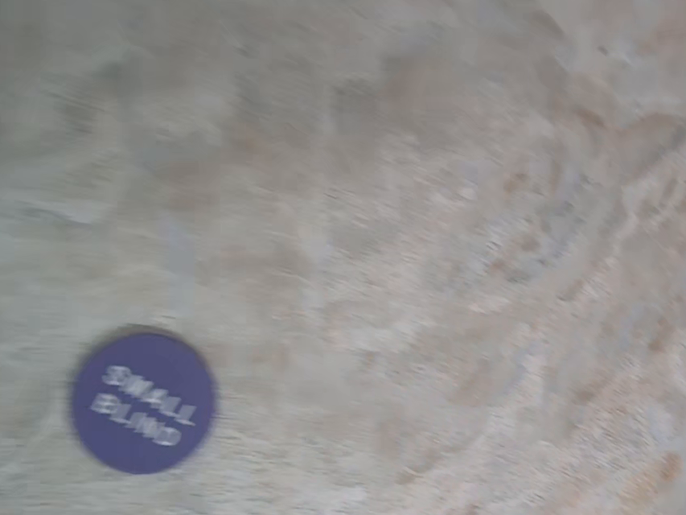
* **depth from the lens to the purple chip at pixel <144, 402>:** 20.4 cm
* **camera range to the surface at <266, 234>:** 21.3 cm
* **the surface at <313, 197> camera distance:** 21.4 cm
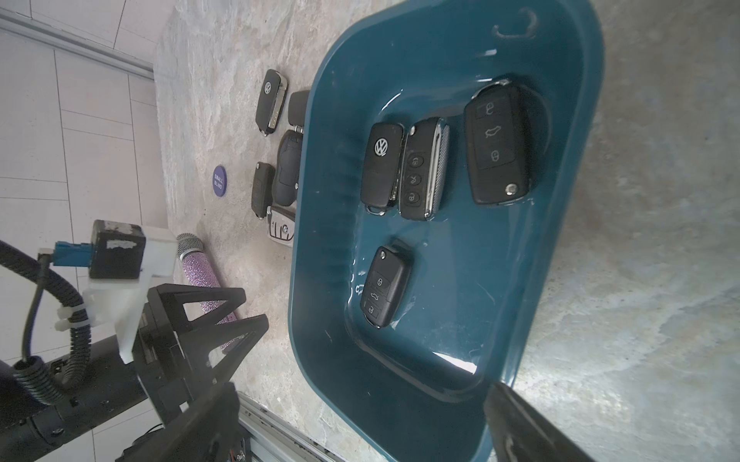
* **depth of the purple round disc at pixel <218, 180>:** 46.3 cm
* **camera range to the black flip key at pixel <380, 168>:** 21.0 cm
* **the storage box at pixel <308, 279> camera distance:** 21.7 cm
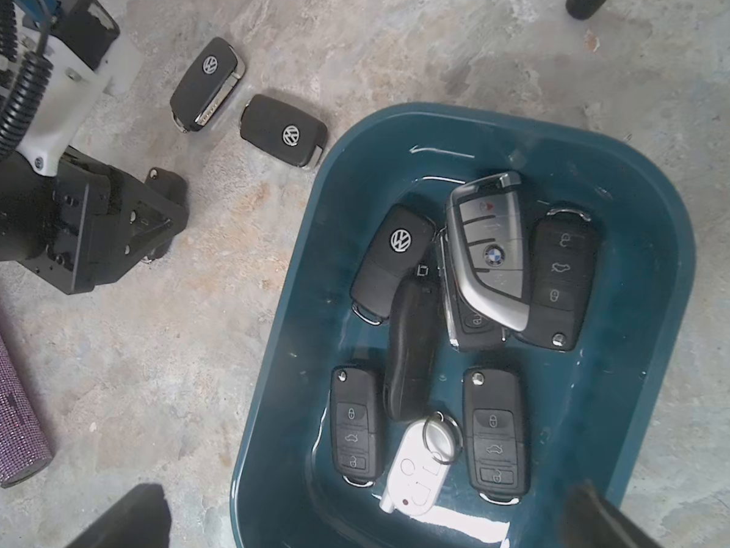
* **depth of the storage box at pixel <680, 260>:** 15.6 cm
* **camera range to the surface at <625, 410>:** 16.8 cm
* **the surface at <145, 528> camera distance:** 8.5 cm
